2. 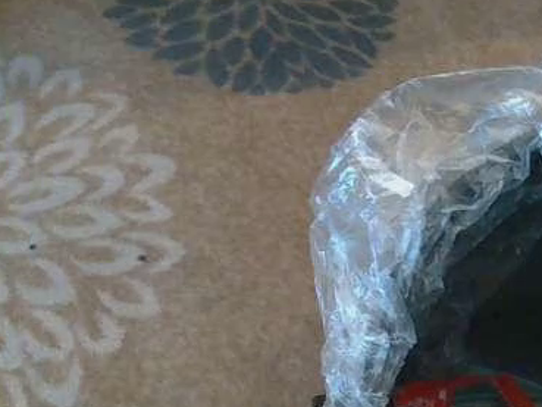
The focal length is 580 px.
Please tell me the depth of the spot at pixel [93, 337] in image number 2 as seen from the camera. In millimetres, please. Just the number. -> 488
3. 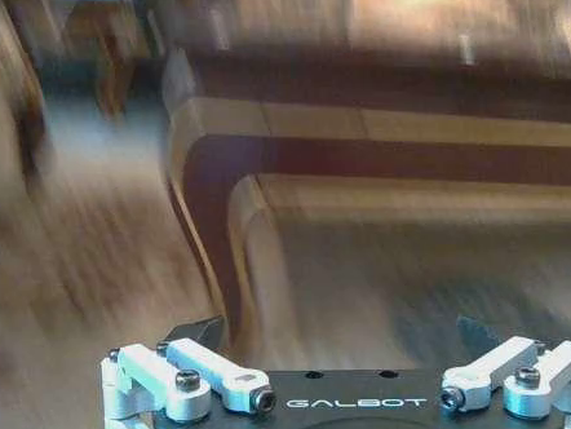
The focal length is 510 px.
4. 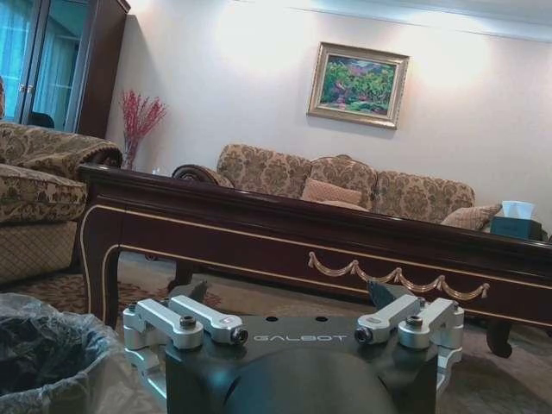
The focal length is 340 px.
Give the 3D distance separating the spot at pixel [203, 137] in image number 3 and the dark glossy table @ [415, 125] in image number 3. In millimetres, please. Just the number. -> 248
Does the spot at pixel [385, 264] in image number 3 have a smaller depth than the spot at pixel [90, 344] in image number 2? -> No.
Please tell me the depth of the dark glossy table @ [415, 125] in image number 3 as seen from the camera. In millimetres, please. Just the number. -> 593
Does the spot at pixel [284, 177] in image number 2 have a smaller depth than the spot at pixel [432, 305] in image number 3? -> Yes.
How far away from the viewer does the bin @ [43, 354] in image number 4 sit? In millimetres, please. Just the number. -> 492
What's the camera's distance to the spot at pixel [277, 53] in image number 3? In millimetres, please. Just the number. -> 480
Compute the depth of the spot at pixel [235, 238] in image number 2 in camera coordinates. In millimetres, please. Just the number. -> 560
